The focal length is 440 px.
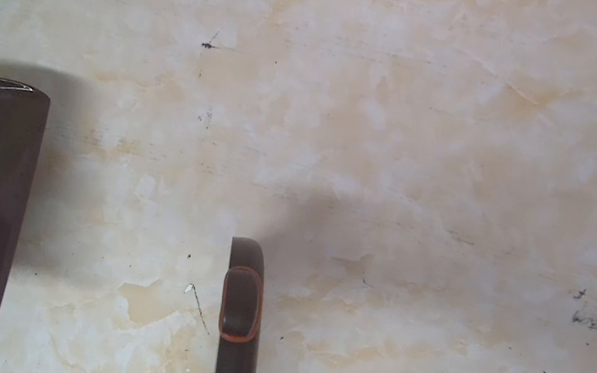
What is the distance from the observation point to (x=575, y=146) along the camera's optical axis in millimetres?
355

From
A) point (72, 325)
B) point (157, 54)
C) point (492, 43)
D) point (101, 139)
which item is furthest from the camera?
point (492, 43)

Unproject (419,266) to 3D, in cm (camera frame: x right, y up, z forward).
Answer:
(8.1, -5.3, 31.7)

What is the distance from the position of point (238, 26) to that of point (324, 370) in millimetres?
253

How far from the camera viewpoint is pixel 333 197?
324 millimetres

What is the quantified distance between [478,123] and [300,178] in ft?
0.451

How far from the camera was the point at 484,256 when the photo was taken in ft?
1.063

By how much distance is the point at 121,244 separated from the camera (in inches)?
11.71

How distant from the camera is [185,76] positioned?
13.36 inches

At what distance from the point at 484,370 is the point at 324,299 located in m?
0.111

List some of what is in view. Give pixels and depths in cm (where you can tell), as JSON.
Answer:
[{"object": "brush", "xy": [235, 364]}, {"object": "table", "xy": [500, 155], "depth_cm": 34.7}]

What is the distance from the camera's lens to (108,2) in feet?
1.151

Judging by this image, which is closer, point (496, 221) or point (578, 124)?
point (496, 221)

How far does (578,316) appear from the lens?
31.9 cm

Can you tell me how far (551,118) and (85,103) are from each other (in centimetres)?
35.2

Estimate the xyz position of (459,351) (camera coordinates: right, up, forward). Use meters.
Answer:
(0.104, -0.104, 0.303)

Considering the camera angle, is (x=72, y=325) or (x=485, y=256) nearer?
(x=72, y=325)

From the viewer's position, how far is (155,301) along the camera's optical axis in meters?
0.289
